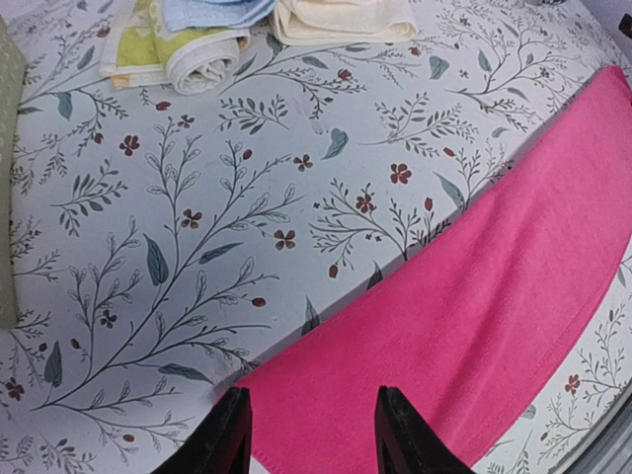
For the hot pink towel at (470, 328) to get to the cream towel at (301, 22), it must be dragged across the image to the left.
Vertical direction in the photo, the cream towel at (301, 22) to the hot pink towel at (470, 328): down.
